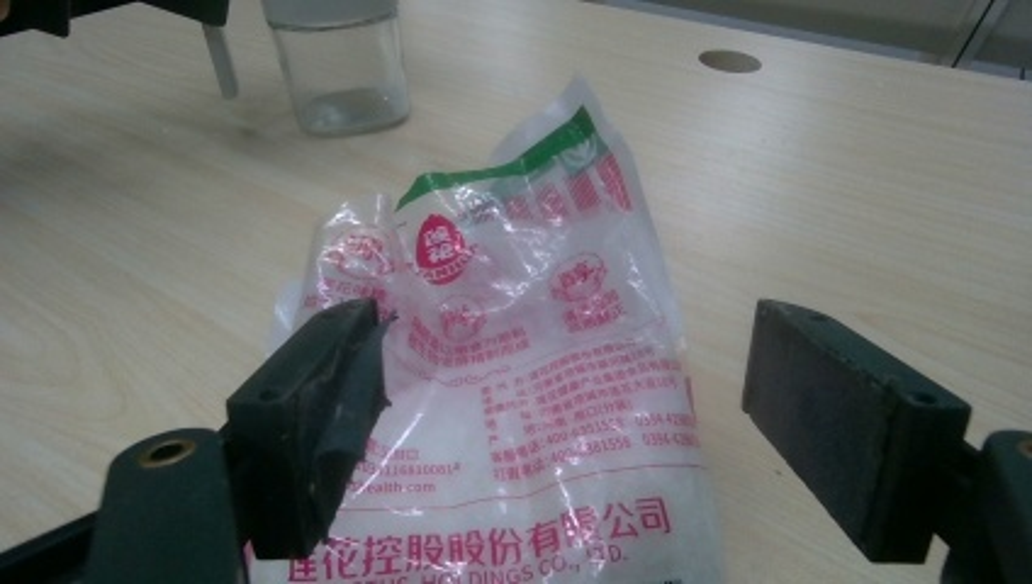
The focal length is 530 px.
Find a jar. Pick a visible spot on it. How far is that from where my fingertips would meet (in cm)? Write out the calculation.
Where the fingertips would meet: pixel (556, 333), depth: about 11.2 cm
Jar: pixel (337, 62), depth: about 29.9 cm
Ahead = object depth - fingertip depth = 29.9 - 11.2 = 18.7 cm
Right of the fingertips: about -10.9 cm
Down from the fingertips: about -14.0 cm
Straight-line distance = sqrt(ahead^2 + right^2 + down^2) = sqrt(18.7^2 + (-10.9)^2 + (-14.0)^2) = 25.8 cm
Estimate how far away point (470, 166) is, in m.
0.311
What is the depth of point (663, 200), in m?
0.289
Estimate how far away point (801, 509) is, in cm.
16.8
